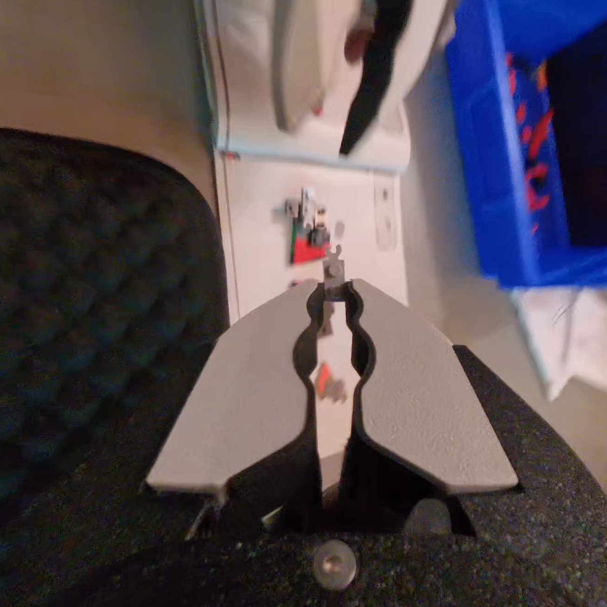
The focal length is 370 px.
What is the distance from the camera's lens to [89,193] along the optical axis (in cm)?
16.5

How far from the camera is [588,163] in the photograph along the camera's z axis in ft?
1.016

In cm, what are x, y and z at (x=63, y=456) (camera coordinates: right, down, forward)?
(-9.3, 6.1, 15.7)

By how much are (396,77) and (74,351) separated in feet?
0.559

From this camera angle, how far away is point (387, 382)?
8.1 cm

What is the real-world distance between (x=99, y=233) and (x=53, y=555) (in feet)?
0.440

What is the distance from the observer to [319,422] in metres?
0.225

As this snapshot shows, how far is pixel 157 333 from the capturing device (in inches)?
6.82

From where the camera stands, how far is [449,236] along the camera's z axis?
10.99 inches

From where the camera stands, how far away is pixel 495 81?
9.06 inches

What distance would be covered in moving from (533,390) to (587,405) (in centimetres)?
9.8

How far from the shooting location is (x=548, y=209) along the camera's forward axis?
1.092ft

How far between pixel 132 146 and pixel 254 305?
0.096m

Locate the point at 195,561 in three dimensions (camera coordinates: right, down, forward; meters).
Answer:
(-0.014, 0.035, 0.051)

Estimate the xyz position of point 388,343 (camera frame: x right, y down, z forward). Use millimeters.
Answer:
(22, 10, 92)

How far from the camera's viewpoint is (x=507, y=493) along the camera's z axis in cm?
5.9
